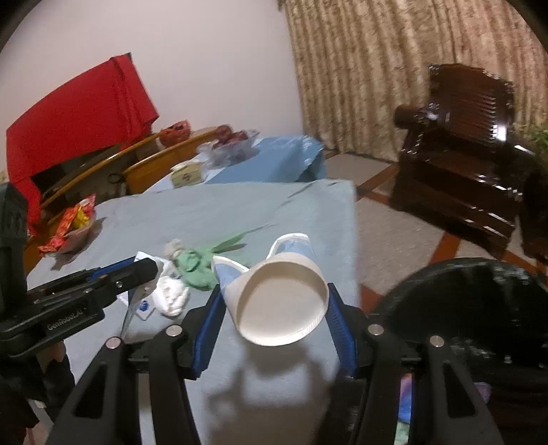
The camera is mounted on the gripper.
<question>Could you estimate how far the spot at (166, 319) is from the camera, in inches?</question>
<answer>10 in</answer>
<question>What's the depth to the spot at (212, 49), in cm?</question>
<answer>149 cm</answer>
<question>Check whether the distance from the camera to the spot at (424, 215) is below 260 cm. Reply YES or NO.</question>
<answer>YES</answer>
